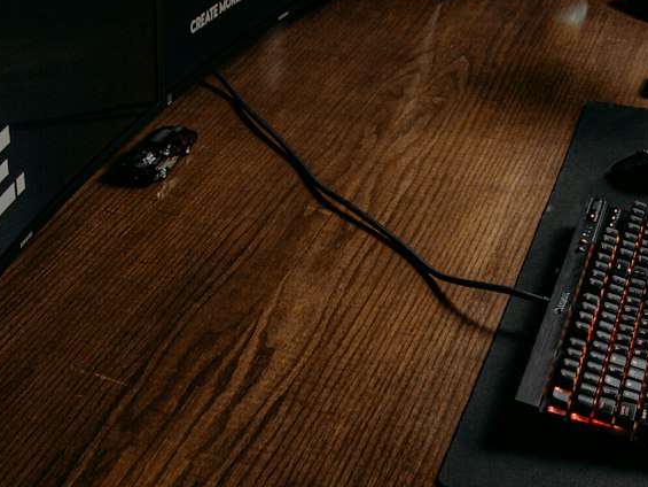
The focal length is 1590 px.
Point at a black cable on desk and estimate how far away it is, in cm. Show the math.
Position in the image: (348, 203)
Edge pixels: (204, 86), (547, 303)
Span in pixels = sqrt((547 - 204)^2 + (303 - 86)^2) = 406 px
Physical span ≈ 39.9 cm
Distance = focal length * physical span / span in pixels = 1590 * 39.9 / 406 = 156.3 cm
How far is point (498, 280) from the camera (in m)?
1.438
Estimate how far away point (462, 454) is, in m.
1.238
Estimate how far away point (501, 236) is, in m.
1.505
